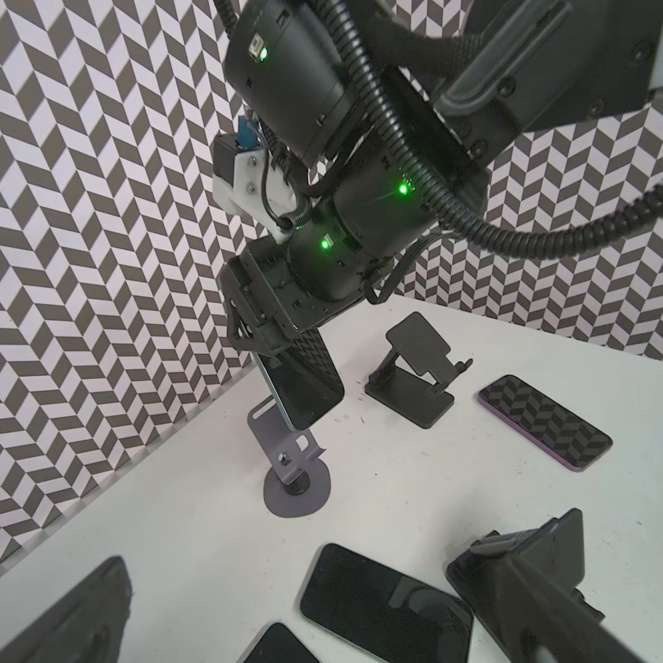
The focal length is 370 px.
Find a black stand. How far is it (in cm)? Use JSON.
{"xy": [393, 383], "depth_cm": 56.4}
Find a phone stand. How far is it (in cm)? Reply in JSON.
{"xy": [290, 500], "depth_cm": 44.1}
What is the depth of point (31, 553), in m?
0.435
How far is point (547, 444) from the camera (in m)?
0.449
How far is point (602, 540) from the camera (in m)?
0.366
